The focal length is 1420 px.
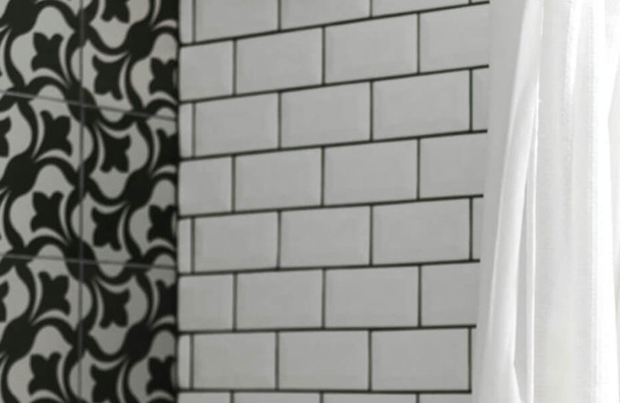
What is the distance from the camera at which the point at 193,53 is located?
2.26 metres

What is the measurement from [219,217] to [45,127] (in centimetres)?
30

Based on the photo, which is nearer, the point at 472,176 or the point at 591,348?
the point at 591,348

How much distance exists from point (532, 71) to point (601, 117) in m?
0.09

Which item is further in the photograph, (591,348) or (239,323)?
(239,323)

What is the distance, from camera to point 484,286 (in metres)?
1.43

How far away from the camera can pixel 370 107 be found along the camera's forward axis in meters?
2.02

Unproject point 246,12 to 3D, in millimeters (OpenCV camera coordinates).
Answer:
(-96, -289, 2186)

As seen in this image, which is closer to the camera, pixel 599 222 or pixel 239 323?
pixel 599 222

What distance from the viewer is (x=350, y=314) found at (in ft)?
6.62

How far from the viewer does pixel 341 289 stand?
80.0 inches

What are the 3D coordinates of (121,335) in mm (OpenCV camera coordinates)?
(-282, 203, 2170)

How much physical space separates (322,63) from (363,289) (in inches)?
13.4

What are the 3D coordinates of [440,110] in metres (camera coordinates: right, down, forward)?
(0.18, -0.13, 1.95)

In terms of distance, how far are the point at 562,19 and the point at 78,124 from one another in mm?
914

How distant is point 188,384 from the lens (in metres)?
2.21

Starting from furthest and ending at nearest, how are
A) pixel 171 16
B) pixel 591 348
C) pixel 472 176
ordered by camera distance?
pixel 171 16, pixel 472 176, pixel 591 348

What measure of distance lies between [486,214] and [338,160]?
2.06ft

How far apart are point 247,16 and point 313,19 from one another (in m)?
0.13

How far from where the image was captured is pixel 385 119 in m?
2.01

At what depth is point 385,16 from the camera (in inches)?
79.4

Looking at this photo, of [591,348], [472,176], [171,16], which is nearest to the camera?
[591,348]

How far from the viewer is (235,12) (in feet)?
7.22
